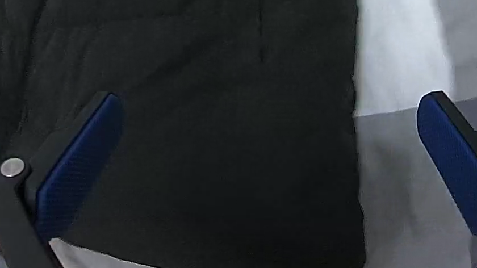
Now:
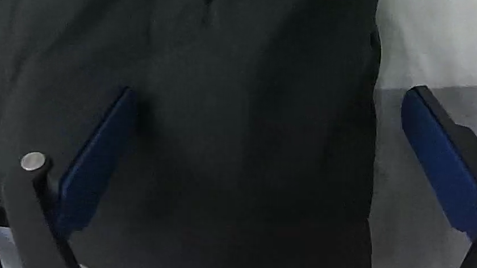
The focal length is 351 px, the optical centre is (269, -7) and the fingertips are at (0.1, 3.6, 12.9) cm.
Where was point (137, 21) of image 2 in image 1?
[208, 73]
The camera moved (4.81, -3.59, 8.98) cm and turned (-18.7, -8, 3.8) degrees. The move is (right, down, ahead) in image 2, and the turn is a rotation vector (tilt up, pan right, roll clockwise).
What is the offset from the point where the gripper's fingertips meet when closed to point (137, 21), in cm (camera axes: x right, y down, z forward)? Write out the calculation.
In image 1: (208, 73)
Lens distortion: small
Corrected for the turn = (208, 73) rotated by (18.7, 8, -3.8) degrees = (260, -41)
Parallax in x = 260 - 137 = 123 px
Pixels from centre = 260 - 269 = -9 px
Depth = (focal length × move right - pixels from centre × move ahead) / parallax = (351 × 4.81 - (-9) × 8.98) / 123 = (1688.31 - (-80.82)) / 123 = 1769.13 / 123 = 14.4 cm
Right of the camera ≈ -5.7 cm
Down from the camera ≈ 1.2 cm
Offset = (right, down, depth) - fingertips = (-5.7, 1.2, 14.4) - (0.1, 3.6, 12.9) = (-5.8, -2.4, 1.5) cm
If I closed now, would that point be between the fingertips? no
